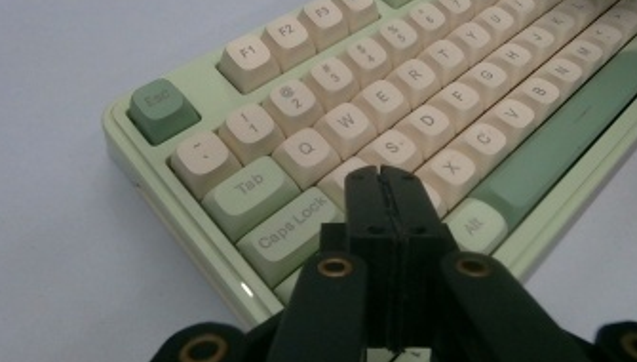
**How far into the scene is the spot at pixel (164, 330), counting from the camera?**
About 13.9 cm

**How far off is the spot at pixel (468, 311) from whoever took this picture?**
About 5.7 cm

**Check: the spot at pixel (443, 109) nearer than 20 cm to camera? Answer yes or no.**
Yes

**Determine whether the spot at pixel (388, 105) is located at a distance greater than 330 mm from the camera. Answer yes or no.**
No

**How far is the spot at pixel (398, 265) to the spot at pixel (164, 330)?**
About 9.8 cm

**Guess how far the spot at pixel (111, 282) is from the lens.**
About 14.8 cm

